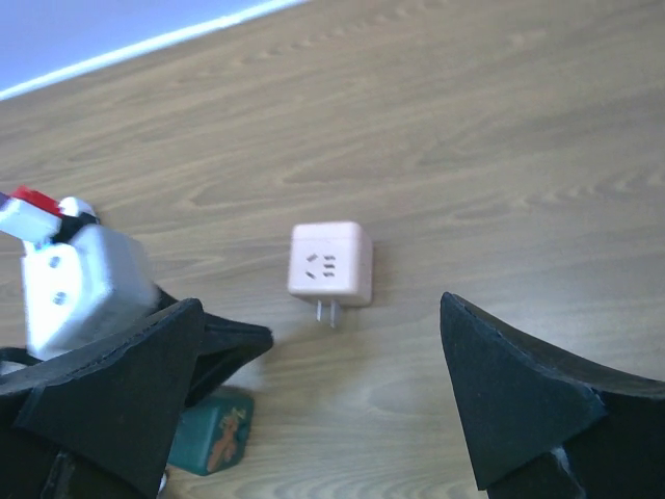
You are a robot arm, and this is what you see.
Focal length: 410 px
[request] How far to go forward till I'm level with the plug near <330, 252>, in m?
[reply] approximately 0.119m
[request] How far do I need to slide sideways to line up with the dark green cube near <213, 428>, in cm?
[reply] 8.4cm left
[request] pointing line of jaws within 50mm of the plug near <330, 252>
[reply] no
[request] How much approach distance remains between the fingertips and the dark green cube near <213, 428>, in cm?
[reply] approximately 1.3cm
